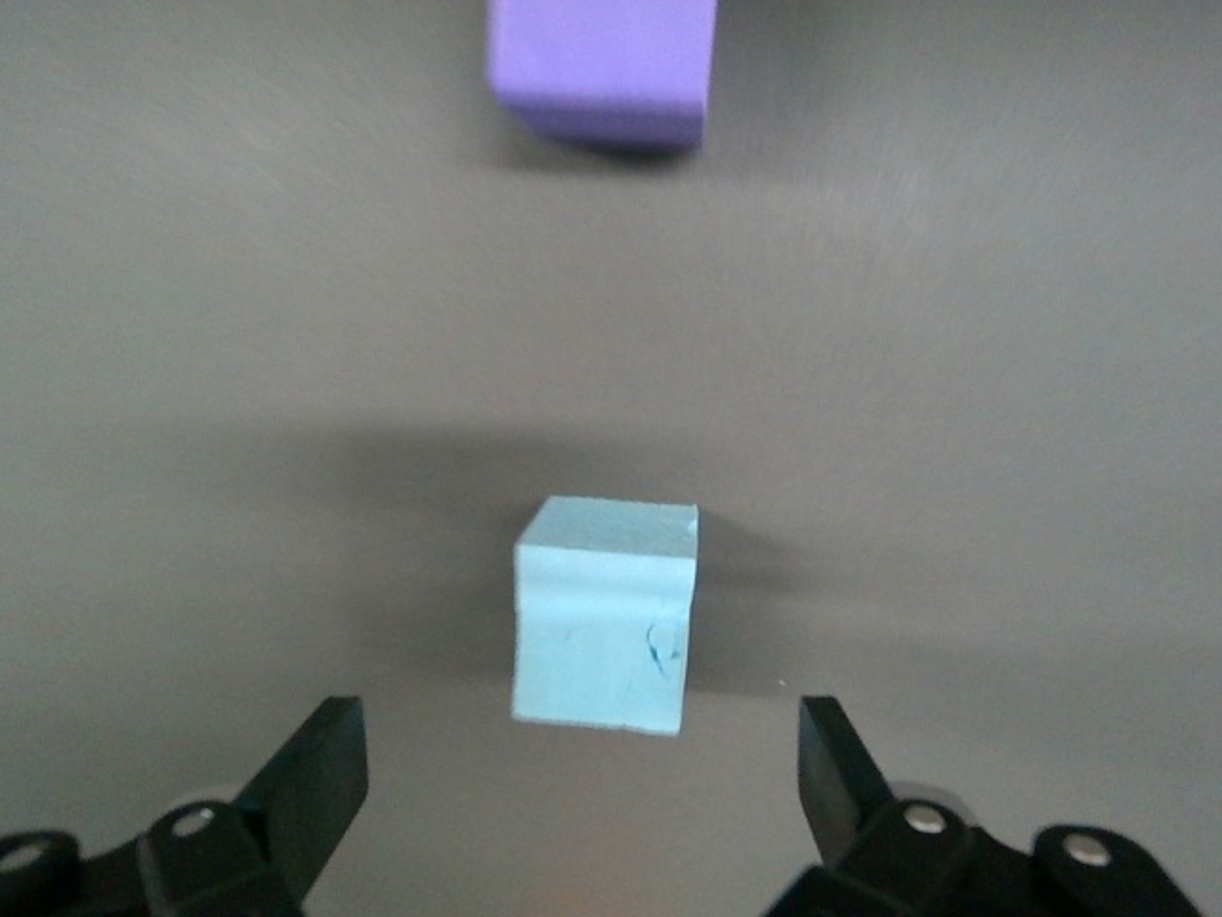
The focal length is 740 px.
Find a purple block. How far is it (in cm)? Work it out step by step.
Position in the image: (596, 71)
Edges: (489, 74), (709, 74)
Size in pixels = 709 - 489 = 220 px
Actual size ≈ 6.2 cm
Distance = focal length * actual size / size in pixels = 740 * 6.2 / 220 = 20.9 cm
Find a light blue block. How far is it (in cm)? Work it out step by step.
Position in the image: (604, 568)
Edges: (517, 606), (688, 621)
Size in pixels = sqrt((688 - 517)^2 + (621 - 606)^2) = 172 px
Actual size ≈ 5.4 cm
Distance = focal length * actual size / size in pixels = 740 * 5.4 / 172 = 23.2 cm
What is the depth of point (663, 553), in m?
0.234
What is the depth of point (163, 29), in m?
0.272
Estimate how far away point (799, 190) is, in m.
0.263
